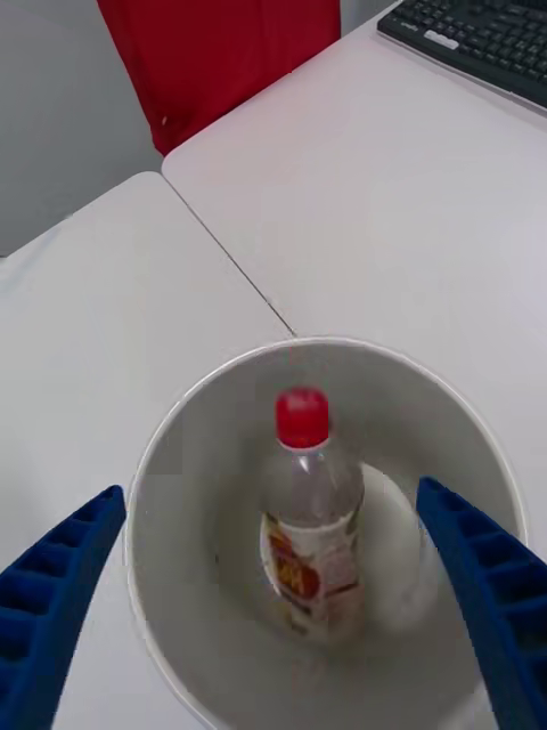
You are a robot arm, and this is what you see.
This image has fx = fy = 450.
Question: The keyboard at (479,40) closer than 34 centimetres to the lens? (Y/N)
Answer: N

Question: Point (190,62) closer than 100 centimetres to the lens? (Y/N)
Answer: Y

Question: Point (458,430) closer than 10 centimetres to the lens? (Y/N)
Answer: N

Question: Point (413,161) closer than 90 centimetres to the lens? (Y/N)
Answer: Y

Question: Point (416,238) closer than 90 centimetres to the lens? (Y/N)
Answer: Y

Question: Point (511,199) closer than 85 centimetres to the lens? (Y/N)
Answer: Y

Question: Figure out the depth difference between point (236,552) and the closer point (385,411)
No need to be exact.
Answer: 5 centimetres

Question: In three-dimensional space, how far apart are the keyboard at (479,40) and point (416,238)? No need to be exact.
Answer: 35 centimetres

